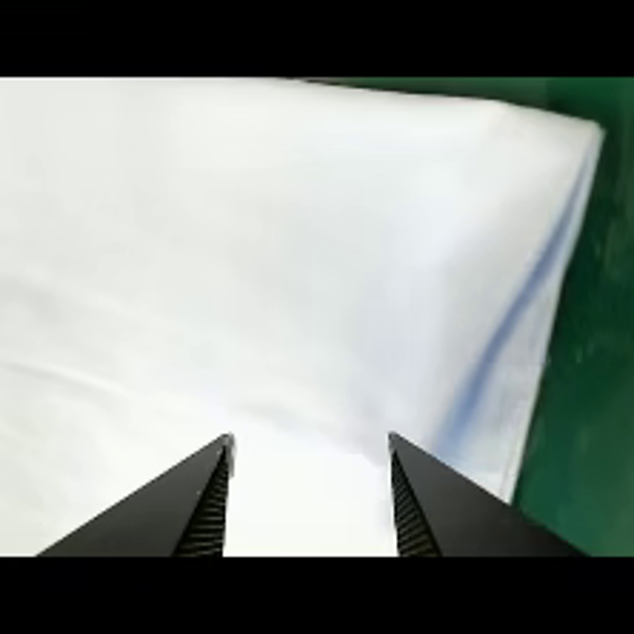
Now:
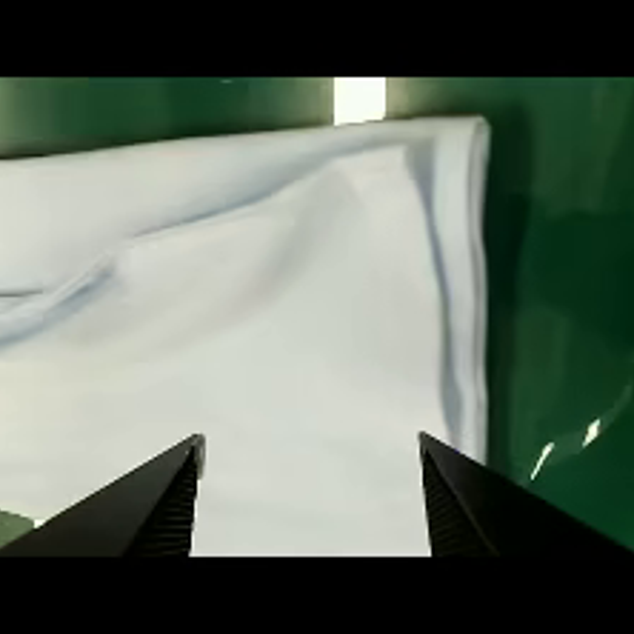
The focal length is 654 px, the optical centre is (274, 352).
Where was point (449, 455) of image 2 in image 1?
on the gripper
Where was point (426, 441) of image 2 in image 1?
on the gripper
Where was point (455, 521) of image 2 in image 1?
on the gripper
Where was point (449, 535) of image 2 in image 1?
on the gripper
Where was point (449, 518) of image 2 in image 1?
on the gripper
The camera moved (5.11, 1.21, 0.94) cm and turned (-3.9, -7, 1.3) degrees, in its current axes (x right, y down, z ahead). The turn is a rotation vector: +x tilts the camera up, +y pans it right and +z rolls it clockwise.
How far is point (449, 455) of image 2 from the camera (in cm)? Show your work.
Same point in image 1: it moves with the camera, so can't triangulate
Estimated depth ≈ 14.8 cm
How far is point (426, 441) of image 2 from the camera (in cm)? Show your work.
Same point in image 1: it moves with the camera, so can't triangulate
Estimated depth ≈ 16.0 cm
